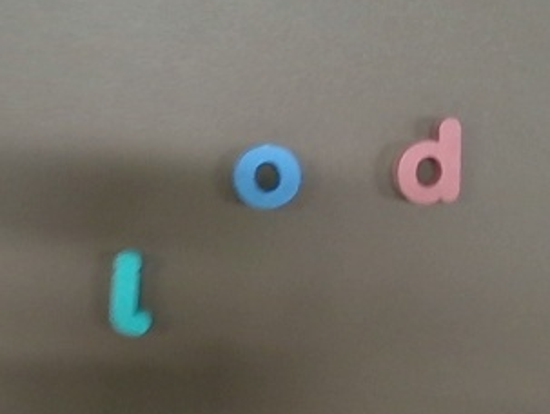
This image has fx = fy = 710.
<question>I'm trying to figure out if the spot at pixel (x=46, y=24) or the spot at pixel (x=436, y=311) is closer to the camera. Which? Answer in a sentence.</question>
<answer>Of the spot at pixel (x=436, y=311) and the spot at pixel (x=46, y=24), the one nearer the lens is the spot at pixel (x=46, y=24).</answer>
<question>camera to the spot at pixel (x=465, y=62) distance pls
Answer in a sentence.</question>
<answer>The range from the camera to the spot at pixel (x=465, y=62) is 285 millimeters.</answer>
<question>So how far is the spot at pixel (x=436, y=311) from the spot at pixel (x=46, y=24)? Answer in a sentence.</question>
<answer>The real-world distance between the spot at pixel (x=436, y=311) and the spot at pixel (x=46, y=24) is approximately 193 millimeters.</answer>
